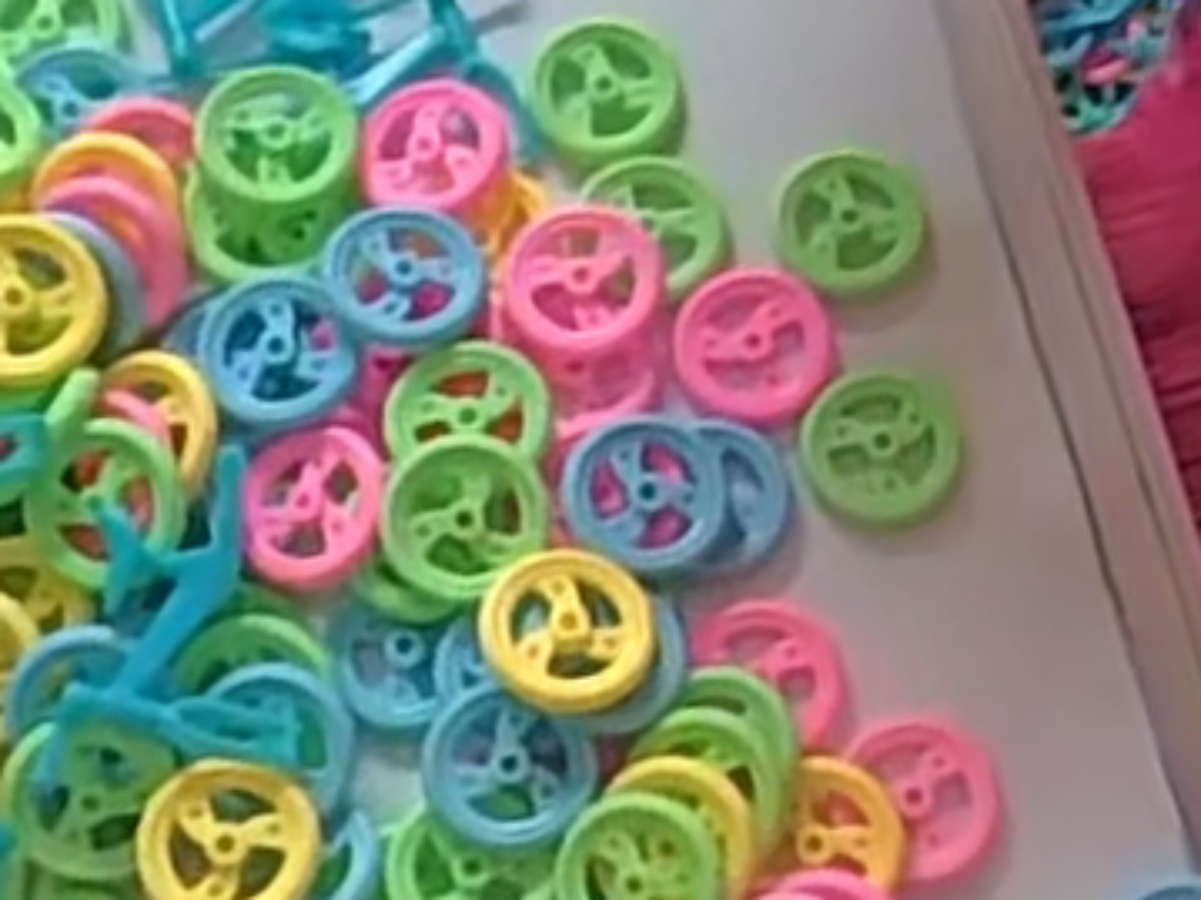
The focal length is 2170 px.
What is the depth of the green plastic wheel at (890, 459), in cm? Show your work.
Endpoints: (796, 448), (963, 448)
Physical size ≈ 3.1 cm
Apparent size = 963 - 796 = 167 px
Distance from the camera = focal length * physical size / apparent size = 2170 * 3.1 / 167 = 40.3 cm
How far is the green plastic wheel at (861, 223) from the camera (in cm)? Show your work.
Endpoints: (775, 223), (929, 223)
Physical size ≈ 2.9 cm
Apparent size = 929 - 775 = 154 px
Distance from the camera = focal length * physical size / apparent size = 2170 * 2.9 / 154 = 40.9 cm
